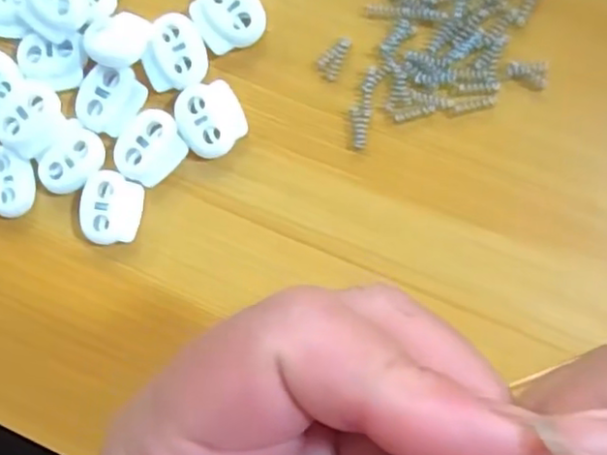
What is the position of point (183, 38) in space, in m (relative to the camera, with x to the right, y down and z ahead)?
(-0.036, -0.055, 0.197)

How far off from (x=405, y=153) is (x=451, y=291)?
0.042 m

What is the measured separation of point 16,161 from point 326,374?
0.464ft

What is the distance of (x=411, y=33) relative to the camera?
0.198 metres

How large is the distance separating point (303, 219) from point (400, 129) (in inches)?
1.48

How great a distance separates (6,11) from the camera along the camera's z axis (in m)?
0.199

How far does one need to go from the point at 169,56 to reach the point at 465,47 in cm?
8.5

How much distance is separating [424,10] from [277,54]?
0.043m

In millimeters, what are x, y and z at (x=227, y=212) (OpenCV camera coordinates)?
(-24, -4, 197)

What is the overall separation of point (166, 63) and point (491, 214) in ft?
0.343

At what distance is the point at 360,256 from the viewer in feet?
0.637

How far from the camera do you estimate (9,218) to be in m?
0.197

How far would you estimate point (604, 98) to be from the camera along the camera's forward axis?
0.195 m

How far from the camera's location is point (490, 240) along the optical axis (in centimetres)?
19.3

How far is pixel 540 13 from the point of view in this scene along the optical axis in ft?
0.649

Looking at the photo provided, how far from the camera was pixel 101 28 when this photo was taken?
198 mm

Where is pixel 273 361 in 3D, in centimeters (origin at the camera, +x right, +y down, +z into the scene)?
(-0.5, 2.0, 9.7)

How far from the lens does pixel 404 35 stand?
19.8cm
